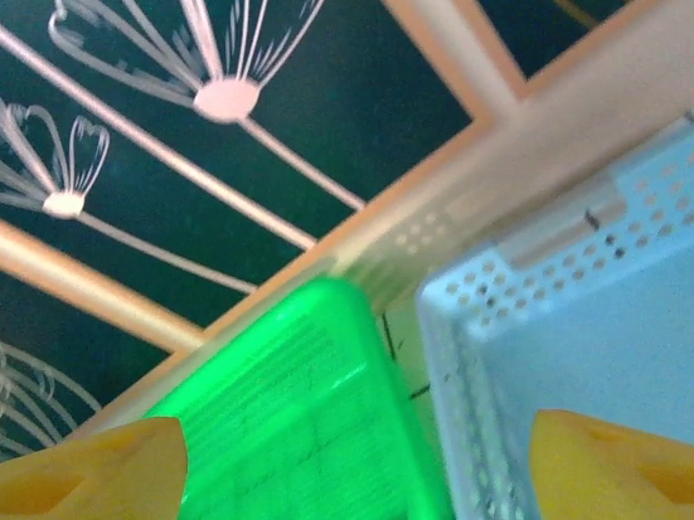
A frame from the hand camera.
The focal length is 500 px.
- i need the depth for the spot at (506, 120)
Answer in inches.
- Estimated at 14.4 in.
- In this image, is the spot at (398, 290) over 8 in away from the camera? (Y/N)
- Y
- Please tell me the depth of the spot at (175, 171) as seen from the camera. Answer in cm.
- Maybe 35.9 cm.
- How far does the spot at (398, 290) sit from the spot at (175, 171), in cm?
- ~22.3 cm
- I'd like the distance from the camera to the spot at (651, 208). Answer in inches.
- I'd estimate 11.9 in.
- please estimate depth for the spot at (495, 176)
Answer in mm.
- Roughly 393 mm from the viewpoint.
